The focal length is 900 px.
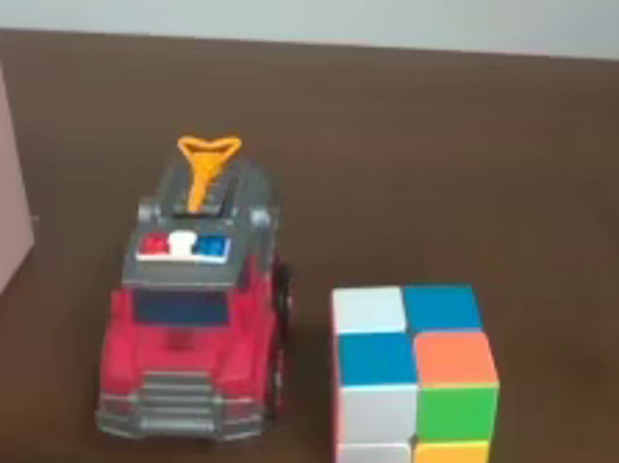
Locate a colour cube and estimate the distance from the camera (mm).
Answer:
[414, 381], 283 mm

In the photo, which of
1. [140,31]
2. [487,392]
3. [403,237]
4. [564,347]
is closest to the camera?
[487,392]

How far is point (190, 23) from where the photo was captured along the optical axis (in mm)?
632

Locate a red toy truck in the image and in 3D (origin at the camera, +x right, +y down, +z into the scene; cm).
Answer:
[195,325], at (-3.8, 3.1, 31.3)

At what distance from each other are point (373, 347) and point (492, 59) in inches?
14.04

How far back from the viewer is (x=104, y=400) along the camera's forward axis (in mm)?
312

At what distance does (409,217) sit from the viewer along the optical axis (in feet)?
1.461

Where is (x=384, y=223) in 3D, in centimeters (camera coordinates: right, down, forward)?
(3.7, -0.5, 44.4)

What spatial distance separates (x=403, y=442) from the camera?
0.974 ft

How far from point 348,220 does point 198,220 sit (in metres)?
0.136

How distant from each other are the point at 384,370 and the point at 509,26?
376mm

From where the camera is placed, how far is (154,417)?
1.008 ft

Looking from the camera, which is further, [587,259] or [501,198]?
[501,198]

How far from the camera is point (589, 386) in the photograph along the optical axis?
0.348 metres

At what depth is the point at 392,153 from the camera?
0.498 metres

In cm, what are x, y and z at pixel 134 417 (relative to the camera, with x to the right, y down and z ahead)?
(-5.7, 6.0, 30.9)

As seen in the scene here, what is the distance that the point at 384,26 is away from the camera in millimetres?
610

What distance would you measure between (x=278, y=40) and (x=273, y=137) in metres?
0.140

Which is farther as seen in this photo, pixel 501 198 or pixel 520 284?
pixel 501 198
